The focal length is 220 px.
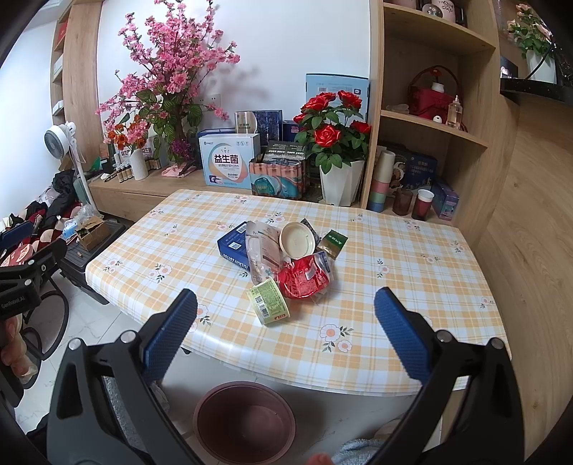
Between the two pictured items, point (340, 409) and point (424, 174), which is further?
point (424, 174)

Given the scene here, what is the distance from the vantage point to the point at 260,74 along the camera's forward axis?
2.943 ft

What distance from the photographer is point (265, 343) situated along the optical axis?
36.5cm

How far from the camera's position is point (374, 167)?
71.0 cm

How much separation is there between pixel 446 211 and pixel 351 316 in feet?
2.19

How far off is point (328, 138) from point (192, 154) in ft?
2.79

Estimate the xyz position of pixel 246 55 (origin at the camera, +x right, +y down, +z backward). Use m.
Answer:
(-0.205, -0.884, -0.848)

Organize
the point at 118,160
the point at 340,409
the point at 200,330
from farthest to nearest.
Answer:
1. the point at 118,160
2. the point at 340,409
3. the point at 200,330

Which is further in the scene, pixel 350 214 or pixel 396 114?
pixel 350 214

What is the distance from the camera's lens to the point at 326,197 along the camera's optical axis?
0.82m

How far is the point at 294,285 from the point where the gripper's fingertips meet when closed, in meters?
0.31

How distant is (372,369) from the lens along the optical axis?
312 mm

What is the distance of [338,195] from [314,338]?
544 mm

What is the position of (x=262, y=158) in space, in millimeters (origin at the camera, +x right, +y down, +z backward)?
(-105, -306, -912)

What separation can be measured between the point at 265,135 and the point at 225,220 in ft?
1.49

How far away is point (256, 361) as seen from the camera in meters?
0.34

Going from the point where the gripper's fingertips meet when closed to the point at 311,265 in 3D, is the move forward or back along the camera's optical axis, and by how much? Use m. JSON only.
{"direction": "forward", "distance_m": 0.298}

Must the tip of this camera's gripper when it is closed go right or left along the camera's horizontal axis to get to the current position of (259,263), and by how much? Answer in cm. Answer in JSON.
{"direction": "left", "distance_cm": 5.6}

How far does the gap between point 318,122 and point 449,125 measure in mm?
480

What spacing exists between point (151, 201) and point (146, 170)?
0.32m

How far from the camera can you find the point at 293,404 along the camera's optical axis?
2.034ft

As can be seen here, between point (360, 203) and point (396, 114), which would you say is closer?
point (396, 114)

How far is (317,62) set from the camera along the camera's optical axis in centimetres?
79.4

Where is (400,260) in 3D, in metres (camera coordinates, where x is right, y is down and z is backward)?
(0.309, 0.085, -0.541)

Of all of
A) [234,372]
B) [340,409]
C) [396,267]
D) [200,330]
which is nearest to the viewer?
[200,330]

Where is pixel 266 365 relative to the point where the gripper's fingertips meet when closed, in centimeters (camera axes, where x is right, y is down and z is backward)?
(-3.6, 20.3, -20.7)

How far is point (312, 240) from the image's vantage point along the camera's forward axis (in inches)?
20.79
